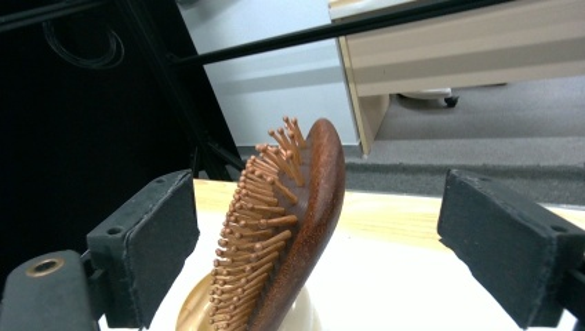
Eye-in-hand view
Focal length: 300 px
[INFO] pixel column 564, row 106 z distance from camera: 4.5 feet
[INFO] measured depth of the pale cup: 0.6 feet
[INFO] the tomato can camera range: not found
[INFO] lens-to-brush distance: 0.4 feet
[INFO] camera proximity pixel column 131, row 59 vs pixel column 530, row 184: pixel column 530, row 184
